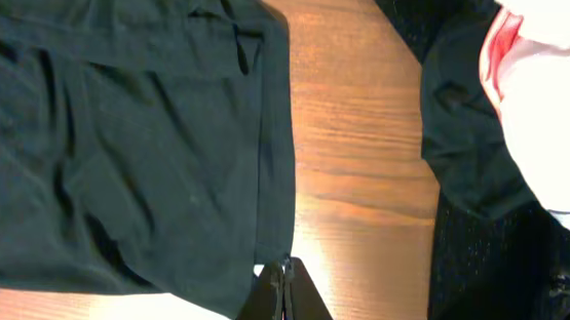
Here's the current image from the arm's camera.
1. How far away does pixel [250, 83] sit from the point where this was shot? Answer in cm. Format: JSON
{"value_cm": 31.3}
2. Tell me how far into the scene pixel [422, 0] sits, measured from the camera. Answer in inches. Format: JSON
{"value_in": 10.3}
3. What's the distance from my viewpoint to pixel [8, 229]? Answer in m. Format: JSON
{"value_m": 0.338}
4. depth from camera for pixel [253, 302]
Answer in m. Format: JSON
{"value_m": 0.068}
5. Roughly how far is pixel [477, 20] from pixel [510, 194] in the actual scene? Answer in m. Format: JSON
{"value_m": 0.138}
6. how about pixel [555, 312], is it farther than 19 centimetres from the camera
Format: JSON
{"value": true}
